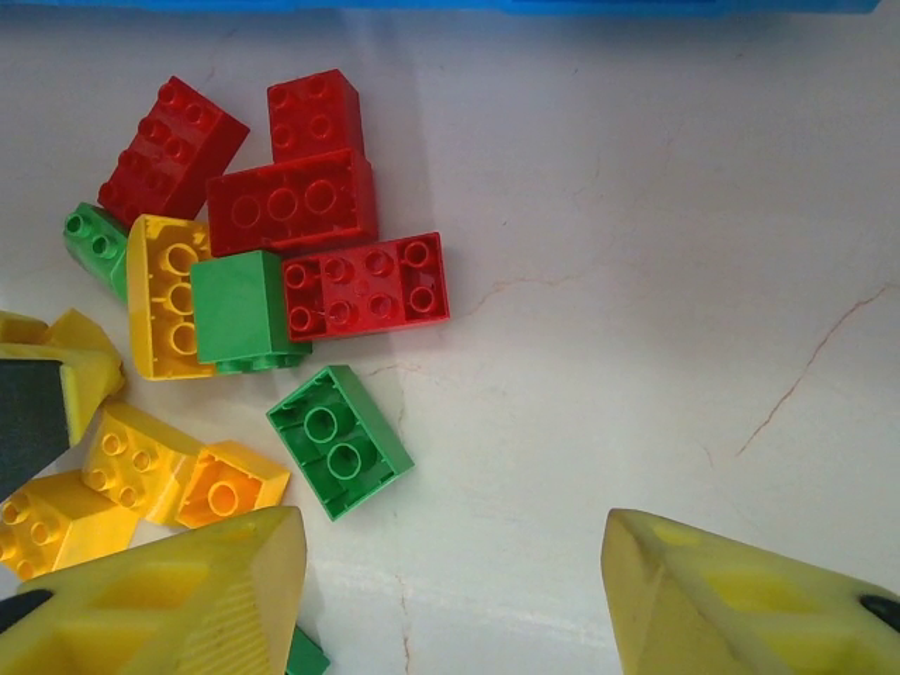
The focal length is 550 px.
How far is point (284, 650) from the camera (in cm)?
8.6
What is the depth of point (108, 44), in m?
0.260
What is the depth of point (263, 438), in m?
0.232
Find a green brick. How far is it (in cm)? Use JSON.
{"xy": [342, 442], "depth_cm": 20.0}
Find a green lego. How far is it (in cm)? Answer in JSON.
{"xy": [94, 238], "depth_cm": 21.7}
